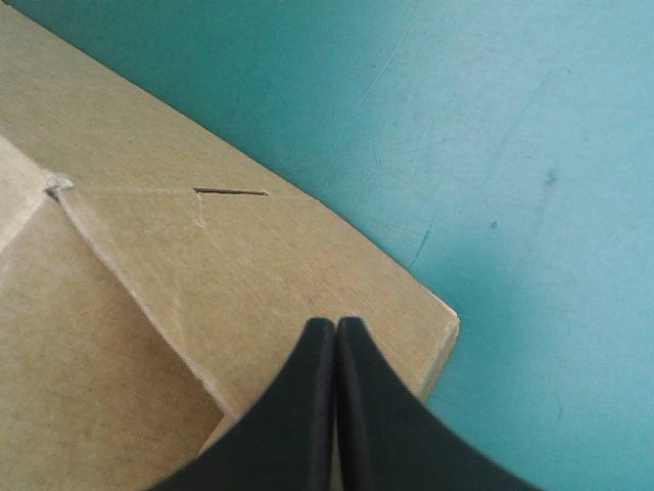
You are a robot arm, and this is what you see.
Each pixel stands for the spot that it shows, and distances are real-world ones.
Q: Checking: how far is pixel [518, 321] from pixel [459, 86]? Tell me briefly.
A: Close to 13.5 cm.
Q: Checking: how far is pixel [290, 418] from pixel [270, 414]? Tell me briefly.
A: Close to 0.4 cm.
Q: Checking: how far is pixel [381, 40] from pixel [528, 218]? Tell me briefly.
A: Close to 13.3 cm.
